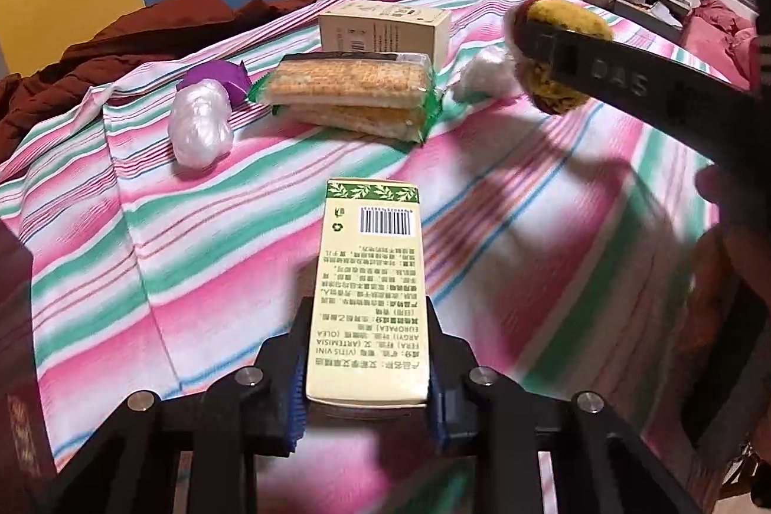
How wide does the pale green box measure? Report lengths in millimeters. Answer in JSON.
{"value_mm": 29}
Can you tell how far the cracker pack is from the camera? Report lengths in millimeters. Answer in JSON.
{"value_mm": 195}
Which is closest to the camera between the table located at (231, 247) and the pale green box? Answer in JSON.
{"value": "pale green box"}
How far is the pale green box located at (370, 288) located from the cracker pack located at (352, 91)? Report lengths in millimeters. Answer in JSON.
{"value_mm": 133}
